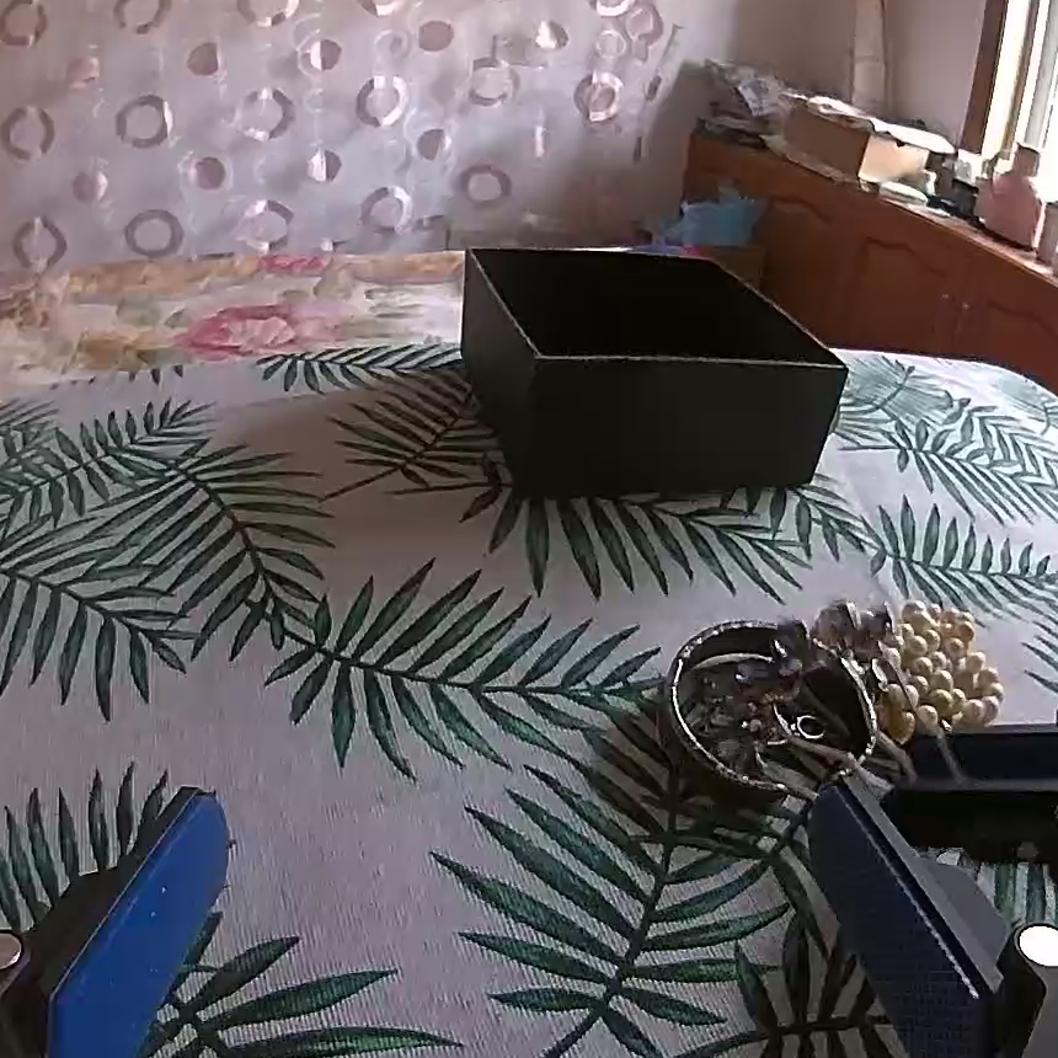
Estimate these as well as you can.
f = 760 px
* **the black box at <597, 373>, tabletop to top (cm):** 6
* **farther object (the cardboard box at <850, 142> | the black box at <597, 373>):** cardboard box
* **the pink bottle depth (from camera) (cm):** 132
